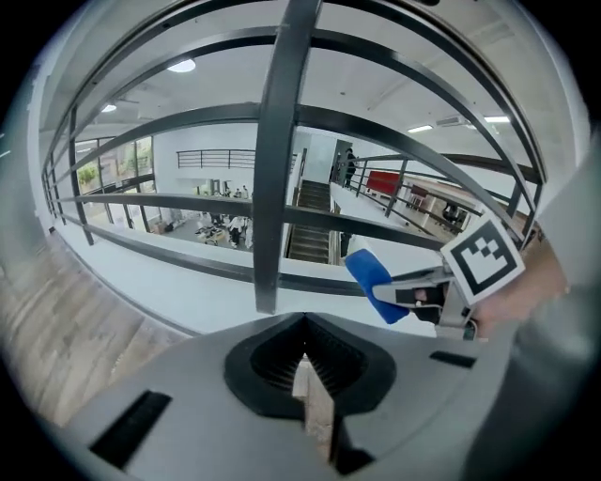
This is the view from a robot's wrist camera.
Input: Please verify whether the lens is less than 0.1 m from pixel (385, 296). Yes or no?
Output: no
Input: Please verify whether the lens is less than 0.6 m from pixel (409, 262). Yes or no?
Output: no
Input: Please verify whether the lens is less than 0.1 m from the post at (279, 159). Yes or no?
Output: no
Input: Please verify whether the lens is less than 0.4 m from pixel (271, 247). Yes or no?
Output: yes
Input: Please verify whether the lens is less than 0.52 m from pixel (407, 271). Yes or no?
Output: no
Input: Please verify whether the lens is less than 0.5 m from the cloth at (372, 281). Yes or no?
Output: yes
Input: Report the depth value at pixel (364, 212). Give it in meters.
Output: 2.44 m
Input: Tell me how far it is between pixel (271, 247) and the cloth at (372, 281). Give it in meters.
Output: 0.21 m
